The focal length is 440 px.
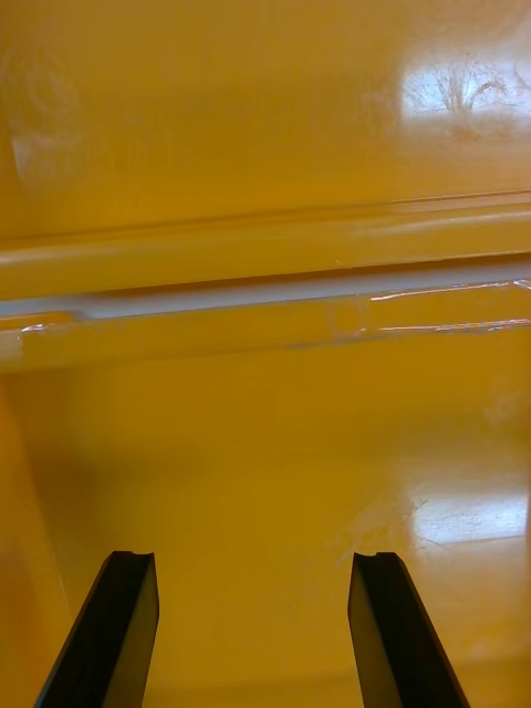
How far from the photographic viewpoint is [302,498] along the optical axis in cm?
23.1

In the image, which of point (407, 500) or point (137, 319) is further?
point (407, 500)

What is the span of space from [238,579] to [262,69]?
252 millimetres

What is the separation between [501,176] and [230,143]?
119 mm

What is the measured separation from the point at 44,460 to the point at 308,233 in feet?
0.578

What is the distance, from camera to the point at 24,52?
0.171 meters

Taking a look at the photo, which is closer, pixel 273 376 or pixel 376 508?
pixel 273 376

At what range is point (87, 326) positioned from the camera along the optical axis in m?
0.137

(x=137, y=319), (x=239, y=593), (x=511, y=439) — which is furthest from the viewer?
(x=239, y=593)

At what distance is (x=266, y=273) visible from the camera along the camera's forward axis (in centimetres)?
13.4

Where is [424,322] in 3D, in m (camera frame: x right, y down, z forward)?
(0.054, -0.010, 0.140)

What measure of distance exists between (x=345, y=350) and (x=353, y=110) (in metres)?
0.104

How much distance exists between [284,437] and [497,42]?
0.193m

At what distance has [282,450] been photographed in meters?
0.223

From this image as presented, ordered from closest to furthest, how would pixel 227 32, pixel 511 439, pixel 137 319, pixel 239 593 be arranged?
pixel 137 319 → pixel 227 32 → pixel 511 439 → pixel 239 593

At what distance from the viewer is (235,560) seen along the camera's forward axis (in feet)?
0.789

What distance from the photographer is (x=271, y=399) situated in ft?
0.705

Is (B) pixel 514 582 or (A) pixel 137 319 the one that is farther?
(B) pixel 514 582

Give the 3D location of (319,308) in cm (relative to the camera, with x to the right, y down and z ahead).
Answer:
(2.0, -1.4, 13.7)

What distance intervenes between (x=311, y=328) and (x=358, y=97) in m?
0.108

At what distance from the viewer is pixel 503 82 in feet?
0.586

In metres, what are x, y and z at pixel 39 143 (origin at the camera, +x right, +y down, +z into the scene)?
(-0.090, -0.088, 0.180)

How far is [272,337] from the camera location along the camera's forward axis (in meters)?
0.140
